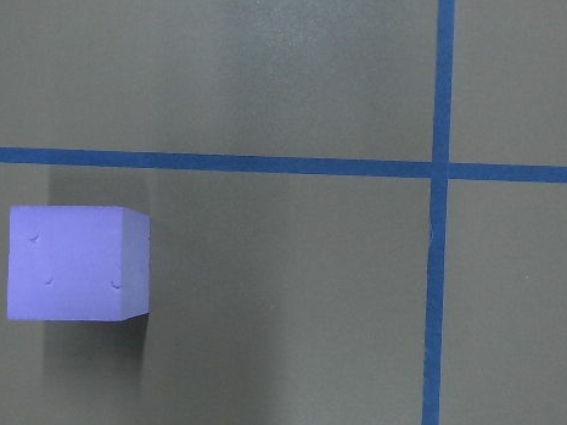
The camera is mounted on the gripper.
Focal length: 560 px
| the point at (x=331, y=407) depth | 34.1 cm |
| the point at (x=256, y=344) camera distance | 34.4 cm |
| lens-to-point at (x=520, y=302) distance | 34.7 cm |
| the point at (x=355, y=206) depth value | 35.2 cm |
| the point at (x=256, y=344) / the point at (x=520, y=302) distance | 16.2 cm |
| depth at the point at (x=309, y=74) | 36.0 cm |
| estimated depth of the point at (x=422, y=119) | 35.7 cm |
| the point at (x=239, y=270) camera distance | 34.9 cm |
